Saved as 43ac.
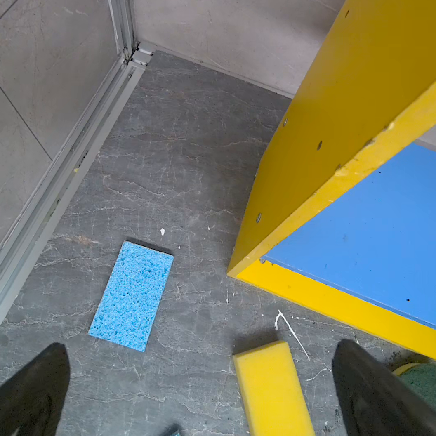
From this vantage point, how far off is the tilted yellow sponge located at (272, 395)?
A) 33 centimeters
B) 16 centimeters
A
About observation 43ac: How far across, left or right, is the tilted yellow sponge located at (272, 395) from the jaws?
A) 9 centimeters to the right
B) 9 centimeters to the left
A
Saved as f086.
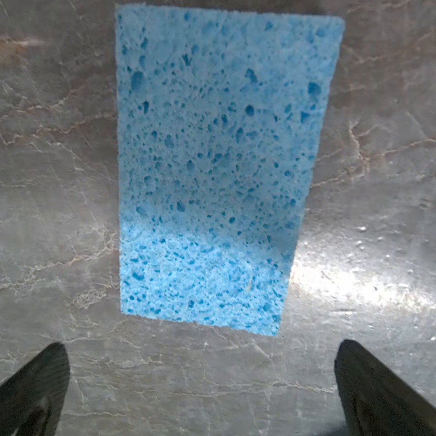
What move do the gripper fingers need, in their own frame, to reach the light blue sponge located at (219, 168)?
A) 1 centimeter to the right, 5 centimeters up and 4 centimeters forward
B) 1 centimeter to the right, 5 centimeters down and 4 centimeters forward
A
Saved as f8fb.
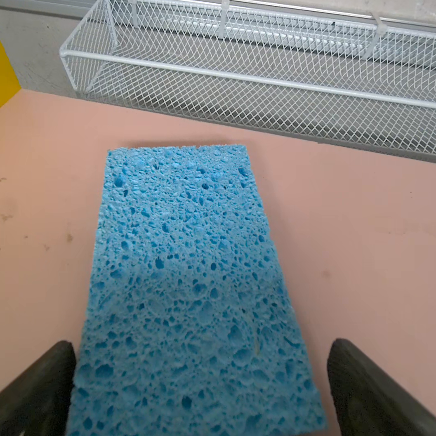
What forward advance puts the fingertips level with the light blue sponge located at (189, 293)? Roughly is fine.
1 centimeter
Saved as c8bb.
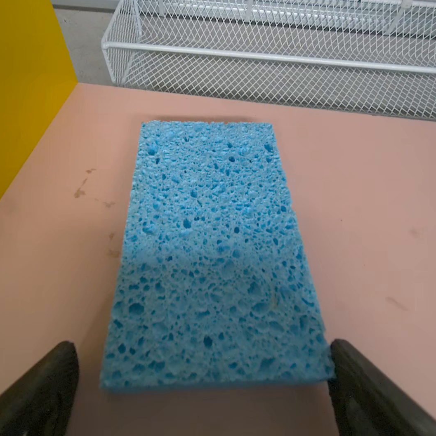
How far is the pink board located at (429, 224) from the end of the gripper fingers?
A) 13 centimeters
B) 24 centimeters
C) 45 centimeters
A
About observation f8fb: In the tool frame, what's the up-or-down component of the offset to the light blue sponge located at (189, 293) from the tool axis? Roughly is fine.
2 centimeters up
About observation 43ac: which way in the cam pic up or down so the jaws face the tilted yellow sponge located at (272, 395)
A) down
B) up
A
